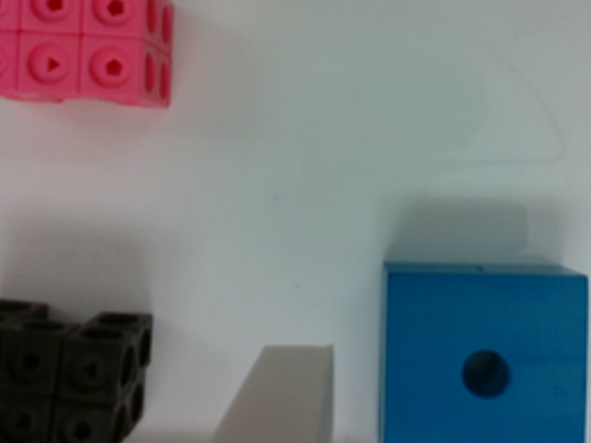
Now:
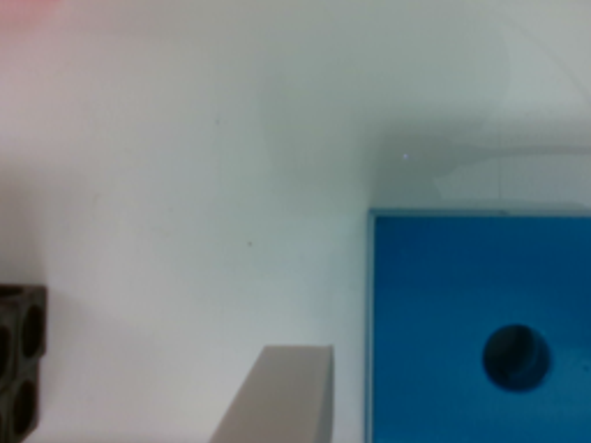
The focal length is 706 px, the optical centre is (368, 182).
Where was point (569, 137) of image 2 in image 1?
[531, 211]
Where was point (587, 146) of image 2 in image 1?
[544, 218]
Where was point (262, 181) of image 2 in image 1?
[306, 241]
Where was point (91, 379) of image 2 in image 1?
[181, 383]
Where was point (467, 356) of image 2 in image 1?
[451, 372]
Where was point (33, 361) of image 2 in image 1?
[143, 369]
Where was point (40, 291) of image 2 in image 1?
[148, 319]
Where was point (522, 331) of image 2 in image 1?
[492, 354]
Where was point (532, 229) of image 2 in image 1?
[497, 283]
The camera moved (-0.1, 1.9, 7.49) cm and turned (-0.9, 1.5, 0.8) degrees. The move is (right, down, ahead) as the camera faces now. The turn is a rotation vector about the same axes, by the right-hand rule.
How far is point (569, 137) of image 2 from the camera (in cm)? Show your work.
In image 1: (531, 211)
Lens distortion: small
With the camera's turn undone = (531, 211) rotated by (0.9, -1.5, -0.8) degrees = (512, 198)
Shift in y = 198 - 137 = 61 px
Pixels from centre = 198 - 182 = 16 px
Depth = (focal length * move down - pixels from centre * move ahead) / shift = (706 * 1.9 - 16 * 7.49) / 61 = (1341.4 - 119.84) / 61 = 1221.56 / 61 = 20.0 cm
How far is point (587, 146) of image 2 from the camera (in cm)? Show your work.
In image 1: (544, 218)
Lens distortion: small
With the camera's turn undone = (544, 218) rotated by (0.9, -1.5, -0.8) degrees = (525, 204)
Shift in x = 525 - 587 = -62 px
Pixels from centre = 525 - 368 = 157 px
Depth = (focal length * move right - pixels from centre * move ahead) / shift = (706 * (-0.1) - 157 * 7.49) / (-62) = (-70.6 - 1175.93) / (-62) = -1246.53 / (-62) = 20.1 cm
